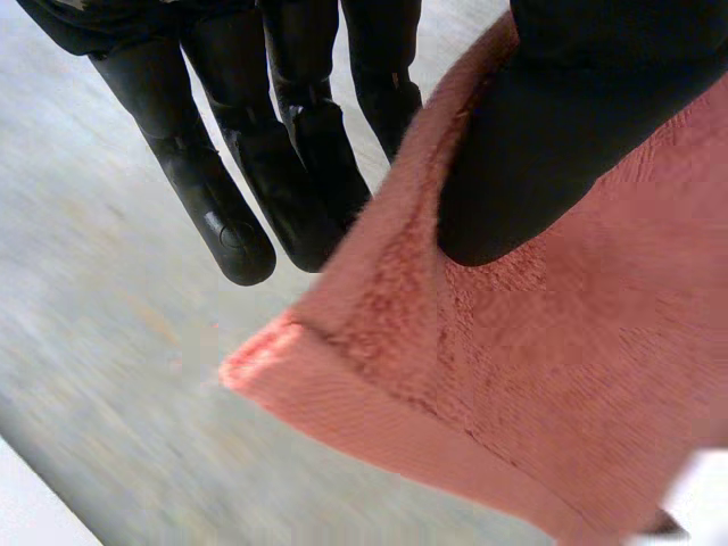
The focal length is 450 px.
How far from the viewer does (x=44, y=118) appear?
65.6 centimetres

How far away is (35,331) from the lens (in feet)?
1.903

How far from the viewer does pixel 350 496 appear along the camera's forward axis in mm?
501

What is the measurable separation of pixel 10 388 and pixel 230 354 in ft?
0.955

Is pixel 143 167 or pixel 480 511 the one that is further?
pixel 143 167

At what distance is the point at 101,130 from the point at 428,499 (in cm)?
66.3

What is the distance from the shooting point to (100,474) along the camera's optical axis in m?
0.531

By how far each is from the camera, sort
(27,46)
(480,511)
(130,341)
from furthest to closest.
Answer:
1. (27,46)
2. (130,341)
3. (480,511)

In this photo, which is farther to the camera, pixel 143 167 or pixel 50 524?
pixel 143 167

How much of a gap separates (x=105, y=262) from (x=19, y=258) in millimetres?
126

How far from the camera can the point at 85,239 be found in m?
0.604

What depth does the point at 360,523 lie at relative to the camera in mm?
494

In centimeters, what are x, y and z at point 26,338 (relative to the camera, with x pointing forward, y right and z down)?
(57.9, -44.3, 8.1)

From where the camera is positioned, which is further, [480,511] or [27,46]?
[27,46]

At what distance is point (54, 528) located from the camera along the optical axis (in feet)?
1.673

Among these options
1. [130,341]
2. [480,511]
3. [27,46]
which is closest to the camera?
[480,511]

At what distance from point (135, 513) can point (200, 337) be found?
215mm

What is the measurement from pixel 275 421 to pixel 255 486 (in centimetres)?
7.5

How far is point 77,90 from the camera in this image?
2.174 feet

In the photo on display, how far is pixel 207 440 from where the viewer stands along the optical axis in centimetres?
52.9

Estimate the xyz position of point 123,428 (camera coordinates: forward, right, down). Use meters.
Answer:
(0.541, -0.295, 0.185)

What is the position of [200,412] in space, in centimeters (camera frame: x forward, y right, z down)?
(53.7, -19.9, 16.4)

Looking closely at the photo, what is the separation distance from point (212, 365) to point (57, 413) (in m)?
0.205
